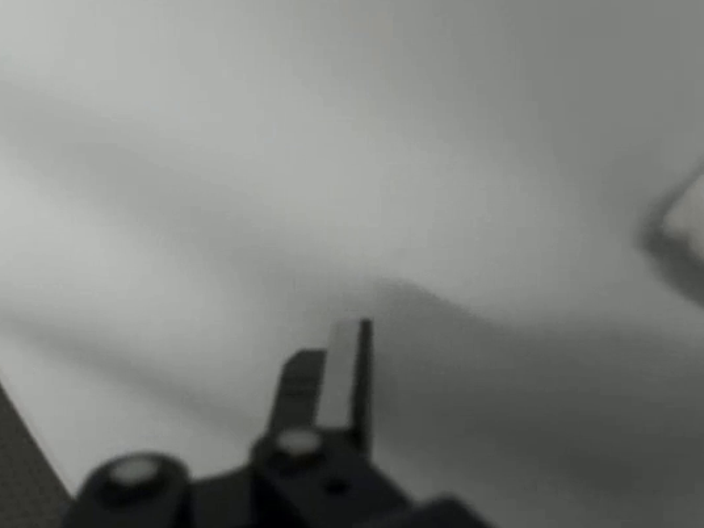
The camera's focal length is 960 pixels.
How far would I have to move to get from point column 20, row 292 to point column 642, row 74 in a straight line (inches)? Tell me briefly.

Point column 642, row 74 lies at a distance from point column 20, row 292 of about 5.0 inches.

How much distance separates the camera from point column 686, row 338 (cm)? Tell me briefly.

Point column 686, row 338 lies at roughly 18.6 centimetres from the camera.

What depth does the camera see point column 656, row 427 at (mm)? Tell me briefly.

The distance from the camera to point column 656, row 427 is 196 millimetres.

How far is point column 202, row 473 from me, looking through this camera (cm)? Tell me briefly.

From the lens, point column 202, row 473 is about 21.2 centimetres away.

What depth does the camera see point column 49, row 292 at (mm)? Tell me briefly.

Relative to the camera, point column 49, row 292 sits at a depth of 194 millimetres.

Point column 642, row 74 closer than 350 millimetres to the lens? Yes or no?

Yes

